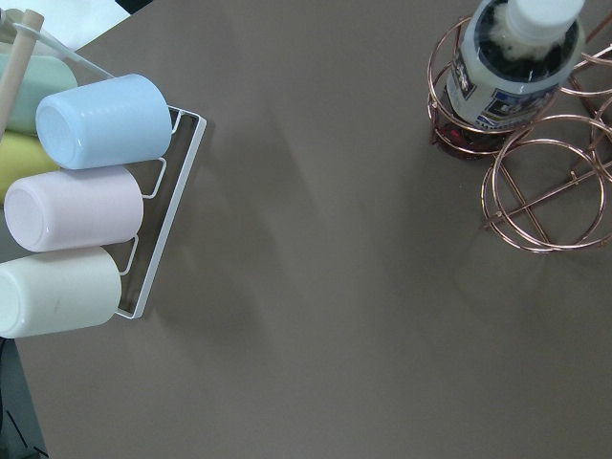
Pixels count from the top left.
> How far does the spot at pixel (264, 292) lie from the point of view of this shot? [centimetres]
Its depth is about 45.0 centimetres.
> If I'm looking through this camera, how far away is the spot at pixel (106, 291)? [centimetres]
That's 38.5 centimetres.
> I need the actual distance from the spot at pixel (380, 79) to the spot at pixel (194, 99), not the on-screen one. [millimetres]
I'd say 203 millimetres.
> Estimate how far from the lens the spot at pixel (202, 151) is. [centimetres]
48.3 centimetres from the camera.
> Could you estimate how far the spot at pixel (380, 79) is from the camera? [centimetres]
Maybe 43.6 centimetres.
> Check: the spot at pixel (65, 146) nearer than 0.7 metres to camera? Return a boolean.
true
